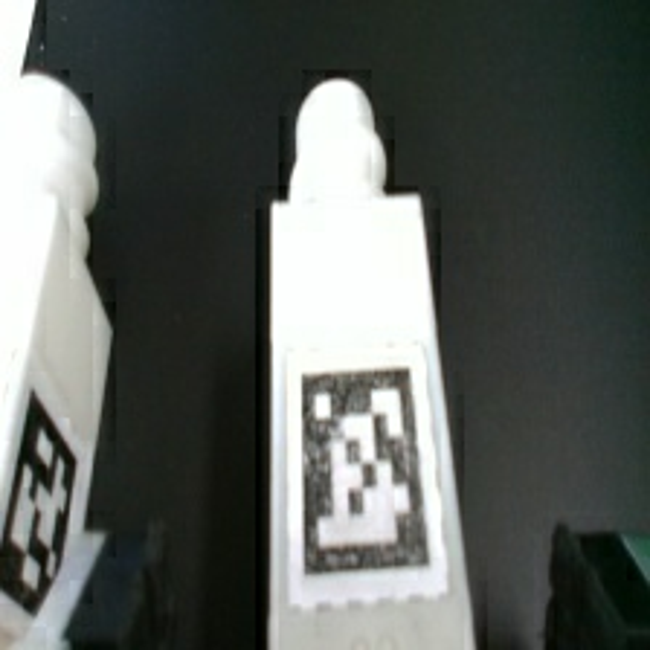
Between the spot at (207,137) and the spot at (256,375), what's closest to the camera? the spot at (256,375)
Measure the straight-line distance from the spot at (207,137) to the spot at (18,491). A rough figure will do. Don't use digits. eight centimetres
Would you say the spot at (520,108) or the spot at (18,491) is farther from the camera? the spot at (520,108)
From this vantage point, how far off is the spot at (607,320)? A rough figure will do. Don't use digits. twelve centimetres
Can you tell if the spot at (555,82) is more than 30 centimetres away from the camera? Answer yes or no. no
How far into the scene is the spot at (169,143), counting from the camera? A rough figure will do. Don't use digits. fourteen centimetres
